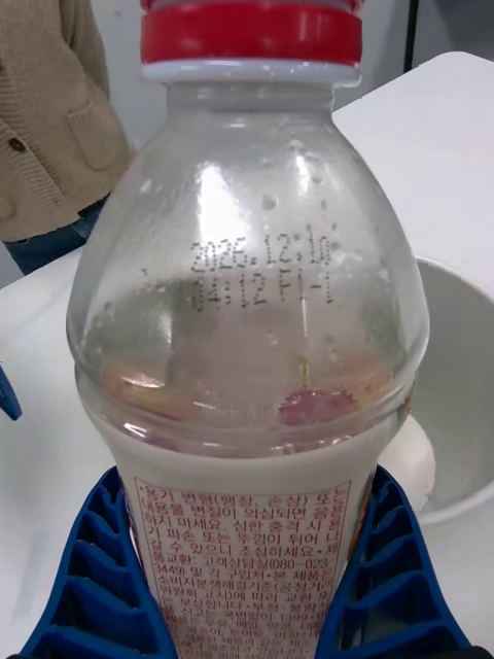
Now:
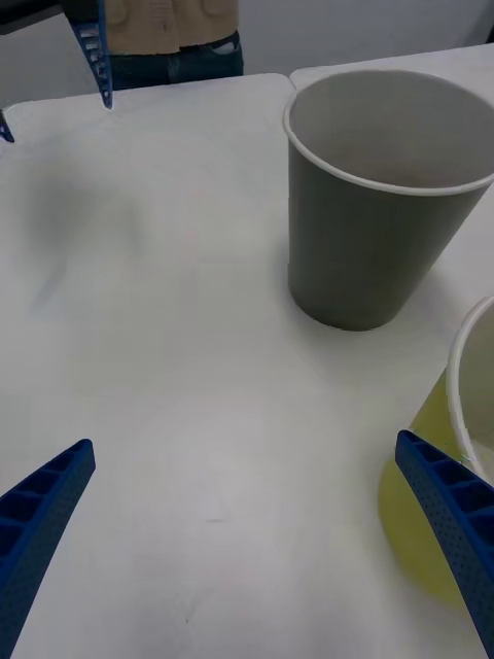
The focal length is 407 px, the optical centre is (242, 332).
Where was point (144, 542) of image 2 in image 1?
out of view
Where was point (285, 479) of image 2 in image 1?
out of view
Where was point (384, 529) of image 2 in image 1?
out of view
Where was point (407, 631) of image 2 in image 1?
out of view
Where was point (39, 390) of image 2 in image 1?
out of view
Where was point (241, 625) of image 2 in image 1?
out of view
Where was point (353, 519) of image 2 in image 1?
out of view
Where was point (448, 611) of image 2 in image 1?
out of view
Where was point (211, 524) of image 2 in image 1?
out of view
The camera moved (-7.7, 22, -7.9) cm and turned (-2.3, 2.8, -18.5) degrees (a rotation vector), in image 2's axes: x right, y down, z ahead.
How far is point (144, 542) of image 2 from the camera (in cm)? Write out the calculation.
In image 1: out of view, so can't triangulate
Depth ~ 36.7 cm
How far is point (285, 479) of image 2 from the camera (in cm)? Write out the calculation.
In image 1: out of view, so can't triangulate
Depth ~ 40.7 cm
